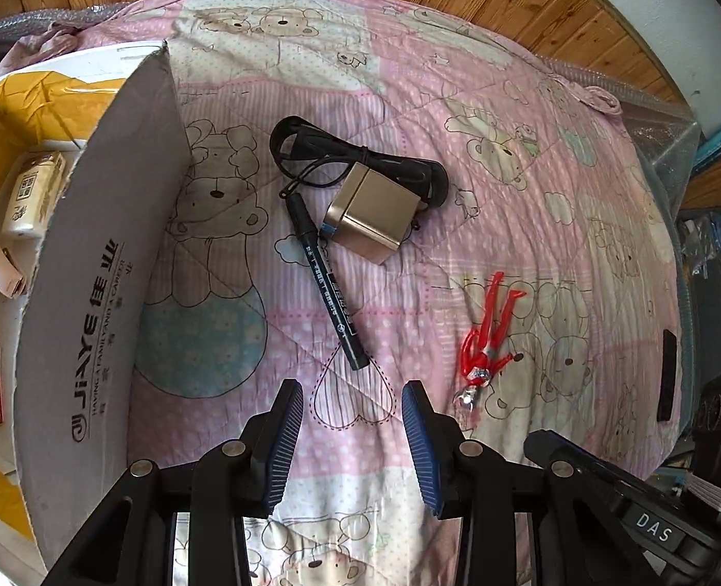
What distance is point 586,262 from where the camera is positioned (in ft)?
1.060

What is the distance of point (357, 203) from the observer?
0.196m

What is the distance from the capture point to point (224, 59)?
23.8cm

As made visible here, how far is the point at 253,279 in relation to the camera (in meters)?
0.211

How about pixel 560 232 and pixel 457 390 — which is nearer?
pixel 457 390

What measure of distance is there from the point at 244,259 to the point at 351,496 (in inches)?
7.47

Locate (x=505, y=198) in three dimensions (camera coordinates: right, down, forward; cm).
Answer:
(15.2, -10.0, 29.7)

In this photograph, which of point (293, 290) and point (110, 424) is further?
point (293, 290)

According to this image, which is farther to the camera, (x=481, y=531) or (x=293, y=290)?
(x=293, y=290)

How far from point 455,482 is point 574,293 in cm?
33.0

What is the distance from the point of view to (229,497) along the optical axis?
0.186 feet

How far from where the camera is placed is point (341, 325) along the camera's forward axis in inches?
8.41

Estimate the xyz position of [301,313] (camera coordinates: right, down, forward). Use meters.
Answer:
(-0.041, 0.014, 0.216)

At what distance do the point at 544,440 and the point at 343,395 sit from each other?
136 mm

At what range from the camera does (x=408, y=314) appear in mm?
238

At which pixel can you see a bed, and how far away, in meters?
(454, 86), 0.315 meters

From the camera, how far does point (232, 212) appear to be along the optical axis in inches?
8.50

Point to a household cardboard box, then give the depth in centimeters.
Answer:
[93, 292], 11.3 centimeters

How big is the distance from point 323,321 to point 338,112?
192 millimetres
